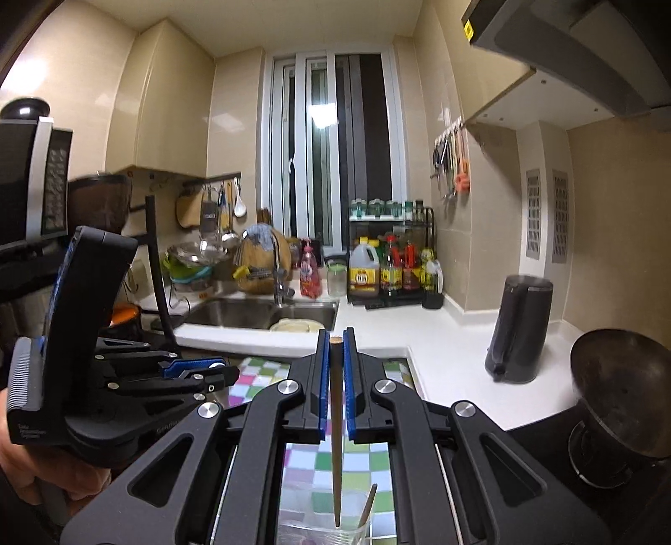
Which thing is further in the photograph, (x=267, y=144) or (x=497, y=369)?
(x=267, y=144)

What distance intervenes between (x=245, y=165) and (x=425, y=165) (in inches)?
36.60

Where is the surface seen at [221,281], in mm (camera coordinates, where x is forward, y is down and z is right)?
(1347, 39, -636)

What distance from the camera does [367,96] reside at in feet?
3.83

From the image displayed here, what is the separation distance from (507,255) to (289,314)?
947mm

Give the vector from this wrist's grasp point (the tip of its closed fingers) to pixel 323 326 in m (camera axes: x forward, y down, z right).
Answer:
(0.929, 0.179, -0.048)

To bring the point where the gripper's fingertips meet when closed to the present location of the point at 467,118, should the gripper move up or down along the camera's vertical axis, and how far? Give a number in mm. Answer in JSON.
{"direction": "up", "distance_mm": 531}

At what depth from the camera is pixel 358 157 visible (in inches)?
49.64

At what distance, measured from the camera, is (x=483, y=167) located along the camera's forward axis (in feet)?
2.28

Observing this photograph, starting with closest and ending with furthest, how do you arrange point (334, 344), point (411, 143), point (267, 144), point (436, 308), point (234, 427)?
point (234, 427) < point (334, 344) < point (436, 308) < point (411, 143) < point (267, 144)

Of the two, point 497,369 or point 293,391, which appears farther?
point 497,369

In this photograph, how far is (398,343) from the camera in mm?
751

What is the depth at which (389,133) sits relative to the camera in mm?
1200

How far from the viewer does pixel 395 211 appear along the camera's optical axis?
1.10 meters

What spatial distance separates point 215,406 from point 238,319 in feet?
4.12

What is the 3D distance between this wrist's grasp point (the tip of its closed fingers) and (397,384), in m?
0.05

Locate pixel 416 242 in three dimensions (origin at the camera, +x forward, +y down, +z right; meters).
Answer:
(1.150, -0.151, 0.376)

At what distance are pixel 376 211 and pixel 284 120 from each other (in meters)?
0.80

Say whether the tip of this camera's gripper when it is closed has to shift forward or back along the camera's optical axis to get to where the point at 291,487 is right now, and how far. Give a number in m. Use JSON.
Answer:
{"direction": "forward", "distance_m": 0.198}

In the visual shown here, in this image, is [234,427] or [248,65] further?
[248,65]

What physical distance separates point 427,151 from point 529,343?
40.91 inches

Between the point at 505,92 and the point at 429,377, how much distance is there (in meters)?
0.73

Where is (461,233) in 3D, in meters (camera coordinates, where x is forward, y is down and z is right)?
(0.827, -0.148, 0.447)

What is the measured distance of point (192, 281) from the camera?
1150 mm

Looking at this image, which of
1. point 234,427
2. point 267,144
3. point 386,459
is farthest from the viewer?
point 267,144

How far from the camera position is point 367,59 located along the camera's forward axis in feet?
3.63

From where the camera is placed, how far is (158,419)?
0.08m
